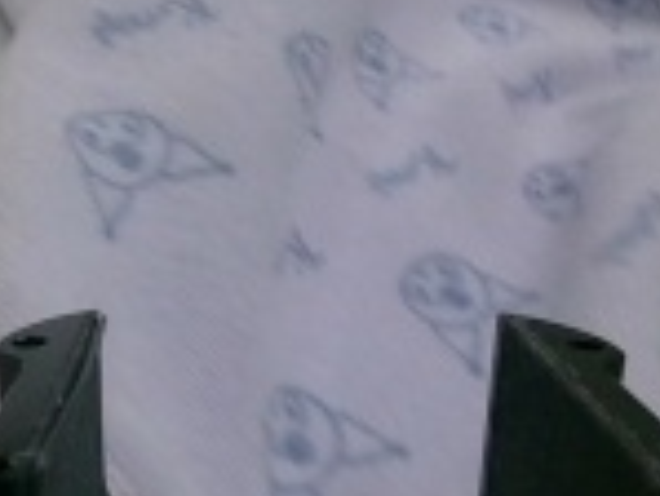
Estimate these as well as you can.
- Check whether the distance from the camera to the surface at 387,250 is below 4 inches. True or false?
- False
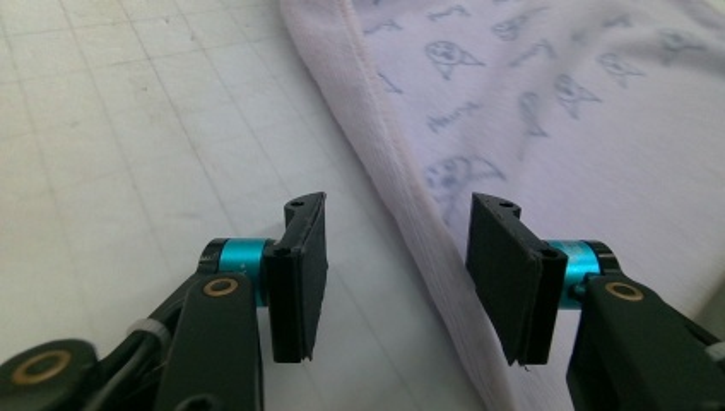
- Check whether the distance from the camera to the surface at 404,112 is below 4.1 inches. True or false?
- False
